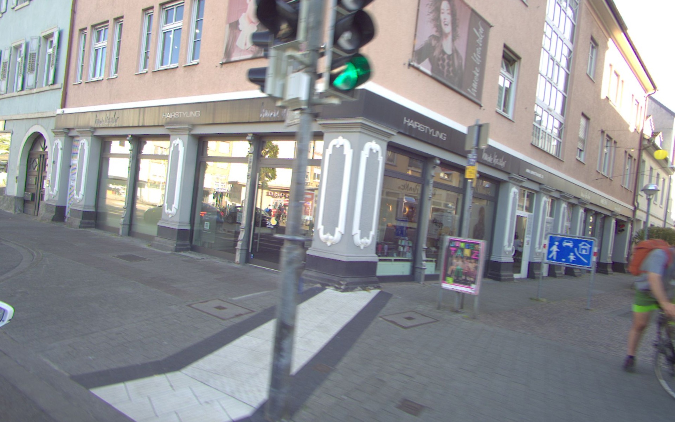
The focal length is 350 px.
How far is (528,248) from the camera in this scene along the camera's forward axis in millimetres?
12402

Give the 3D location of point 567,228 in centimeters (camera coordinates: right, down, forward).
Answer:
(993, 35, 1505)

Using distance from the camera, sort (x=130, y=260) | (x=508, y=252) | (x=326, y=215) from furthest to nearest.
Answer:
1. (x=508, y=252)
2. (x=130, y=260)
3. (x=326, y=215)

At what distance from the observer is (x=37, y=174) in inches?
560

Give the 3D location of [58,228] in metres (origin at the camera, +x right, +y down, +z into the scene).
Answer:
(-8.99, 0.25, 11.13)

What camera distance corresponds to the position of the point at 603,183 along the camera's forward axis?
56.1ft

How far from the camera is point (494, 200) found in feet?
36.6

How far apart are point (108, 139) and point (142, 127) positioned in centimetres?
238

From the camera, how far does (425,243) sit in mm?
8506

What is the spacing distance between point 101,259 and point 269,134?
14.4 ft

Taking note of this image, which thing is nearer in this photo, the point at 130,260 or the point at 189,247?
the point at 130,260

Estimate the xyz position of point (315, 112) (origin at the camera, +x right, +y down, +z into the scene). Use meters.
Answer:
(-0.17, -0.75, 2.51)

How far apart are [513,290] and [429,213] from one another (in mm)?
3060

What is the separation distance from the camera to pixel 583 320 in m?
6.48

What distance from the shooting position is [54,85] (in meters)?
13.0

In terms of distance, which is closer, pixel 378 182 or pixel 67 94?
pixel 378 182

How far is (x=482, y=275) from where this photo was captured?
18.8 feet

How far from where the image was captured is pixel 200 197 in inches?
379

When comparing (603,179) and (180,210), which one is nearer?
(180,210)

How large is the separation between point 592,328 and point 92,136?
14.5 m

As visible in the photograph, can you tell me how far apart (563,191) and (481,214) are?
5.27m

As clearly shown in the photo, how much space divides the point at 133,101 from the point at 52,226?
4989 millimetres

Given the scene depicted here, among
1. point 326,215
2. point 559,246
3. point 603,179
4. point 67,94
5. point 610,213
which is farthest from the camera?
point 610,213
